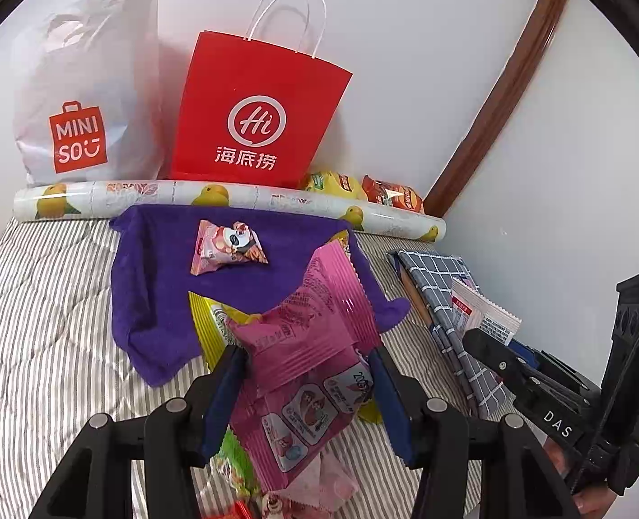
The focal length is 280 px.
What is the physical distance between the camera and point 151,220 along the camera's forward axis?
1.055 ft

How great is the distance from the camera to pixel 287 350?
0.110 metres

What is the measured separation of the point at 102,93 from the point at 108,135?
2.43 inches

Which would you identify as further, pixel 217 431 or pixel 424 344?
pixel 424 344

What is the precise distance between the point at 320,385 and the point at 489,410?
38.3 centimetres

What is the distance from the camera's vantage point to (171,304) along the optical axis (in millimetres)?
274

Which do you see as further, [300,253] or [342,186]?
[342,186]

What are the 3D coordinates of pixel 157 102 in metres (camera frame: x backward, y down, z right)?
(-0.308, -0.237, -0.231)

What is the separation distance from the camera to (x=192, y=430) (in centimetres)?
6.2

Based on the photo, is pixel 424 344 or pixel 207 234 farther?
pixel 424 344

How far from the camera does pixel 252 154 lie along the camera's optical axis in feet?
1.300

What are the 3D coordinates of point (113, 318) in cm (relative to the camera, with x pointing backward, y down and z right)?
(-20.1, 5.1, -19.0)

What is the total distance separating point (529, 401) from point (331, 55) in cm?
54.9

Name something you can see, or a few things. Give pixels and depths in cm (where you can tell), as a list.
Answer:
- pink packet (310, 351): 10.9 cm
- purple towel (157, 284): 28.2 cm
- striped bed (39, 329)

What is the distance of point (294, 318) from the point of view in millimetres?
120

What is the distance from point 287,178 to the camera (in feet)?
1.479

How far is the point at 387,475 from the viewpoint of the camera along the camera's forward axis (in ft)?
0.757

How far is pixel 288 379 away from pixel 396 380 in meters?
0.044
